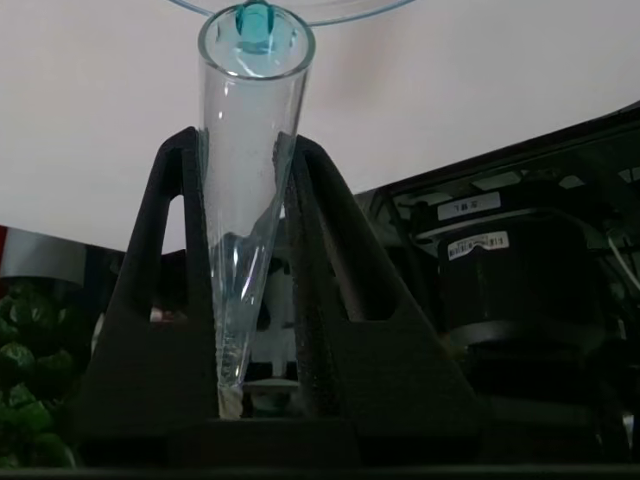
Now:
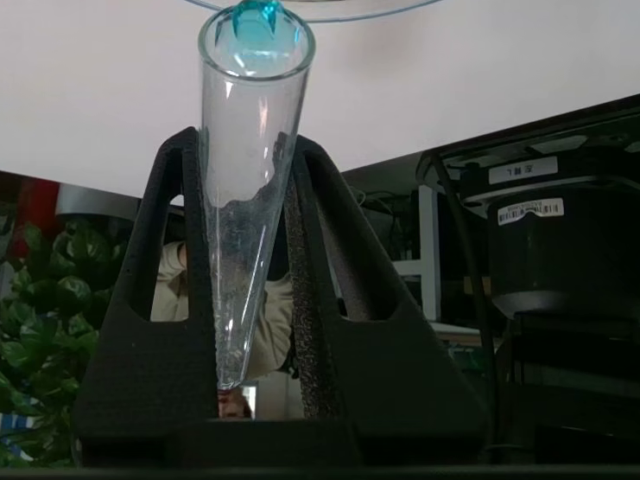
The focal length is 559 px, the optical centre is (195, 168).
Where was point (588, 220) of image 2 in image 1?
[531, 251]
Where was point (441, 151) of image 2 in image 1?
[392, 189]
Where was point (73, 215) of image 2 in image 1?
[18, 278]
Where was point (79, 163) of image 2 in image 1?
[36, 205]
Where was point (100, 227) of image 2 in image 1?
[45, 290]
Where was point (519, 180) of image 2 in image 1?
[466, 215]
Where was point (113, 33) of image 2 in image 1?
[84, 58]
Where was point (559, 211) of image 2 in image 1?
[504, 243]
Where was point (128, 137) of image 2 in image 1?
[88, 175]
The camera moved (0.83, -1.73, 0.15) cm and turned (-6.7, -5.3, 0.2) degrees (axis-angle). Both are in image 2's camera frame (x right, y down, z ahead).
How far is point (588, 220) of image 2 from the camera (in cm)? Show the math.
In image 1: (531, 251)
Lens distortion: small
Without the rotation = (531, 251) rotated by (6.7, 5.3, -0.2) degrees = (602, 187)
Disparity in y = 187 - 220 = -33 px
Pixels from centre = 187 - 168 = 19 px
Depth = (focal length × move down - pixels from centre × move ahead) / disparity = (559 × (-1.73) - 19 × 0.15) / (-33) = (-967.07 - 2.85) / (-33) = -969.92 / (-33) = 29.4 cm
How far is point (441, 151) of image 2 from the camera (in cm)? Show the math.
In image 1: (392, 189)
Lens distortion: small
Without the rotation = (392, 189) rotated by (6.7, 5.3, -0.2) degrees = (453, 122)
Disparity in y = 122 - 151 = -29 px
Pixels from centre = 122 - 168 = -46 px
Depth = (focal length × move down - pixels from centre × move ahead) / disparity = (559 × (-1.73) - (-46) × 0.15) / (-29) = (-967.07 - (-6.9)) / (-29) = -960.17 / (-29) = 33.1 cm
